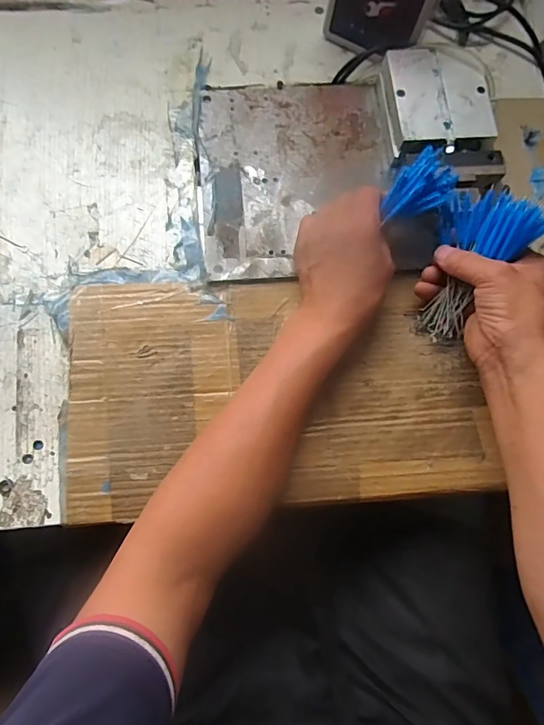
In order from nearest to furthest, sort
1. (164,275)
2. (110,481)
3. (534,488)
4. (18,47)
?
(534,488) → (110,481) → (164,275) → (18,47)

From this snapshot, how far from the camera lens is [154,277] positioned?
43.8 cm

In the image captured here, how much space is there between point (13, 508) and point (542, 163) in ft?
2.10

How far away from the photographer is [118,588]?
0.29m

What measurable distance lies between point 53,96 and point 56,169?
0.10 m

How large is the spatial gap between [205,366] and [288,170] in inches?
8.92

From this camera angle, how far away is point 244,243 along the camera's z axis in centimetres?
44.8

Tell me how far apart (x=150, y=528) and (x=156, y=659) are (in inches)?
3.29

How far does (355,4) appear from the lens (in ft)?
1.60

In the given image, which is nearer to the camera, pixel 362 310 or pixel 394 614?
pixel 362 310

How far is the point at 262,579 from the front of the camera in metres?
0.46

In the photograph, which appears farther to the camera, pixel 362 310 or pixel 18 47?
pixel 18 47

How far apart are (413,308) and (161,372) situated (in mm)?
252

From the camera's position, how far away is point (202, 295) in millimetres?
437

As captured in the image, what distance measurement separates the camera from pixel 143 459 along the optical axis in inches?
15.54

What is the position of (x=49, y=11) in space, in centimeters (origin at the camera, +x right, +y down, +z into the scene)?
(-26.6, -41.8, 51.3)

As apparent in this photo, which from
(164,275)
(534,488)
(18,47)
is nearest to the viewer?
(534,488)

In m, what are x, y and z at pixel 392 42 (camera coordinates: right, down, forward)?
(0.128, -0.347, 0.495)

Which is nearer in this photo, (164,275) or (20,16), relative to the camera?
(164,275)

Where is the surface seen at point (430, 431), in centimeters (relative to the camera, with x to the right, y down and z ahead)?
(14.6, 6.5, 42.9)

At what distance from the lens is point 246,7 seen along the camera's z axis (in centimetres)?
54.0

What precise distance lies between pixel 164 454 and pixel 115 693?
0.619 ft

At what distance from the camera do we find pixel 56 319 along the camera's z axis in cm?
41.7
